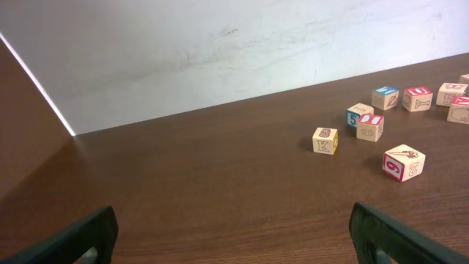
From the viewpoint of someone standing in front of the camera but facing toward the lens, on which side, left or right, does the red-lettered block at (418, 95) sit relative to the dog block at (326, 135)?
Left
If we keep only the pixel columns to the right of the red-lettered block at (418, 95)'s center, is the dog block at (326, 135)'s center kept?
No
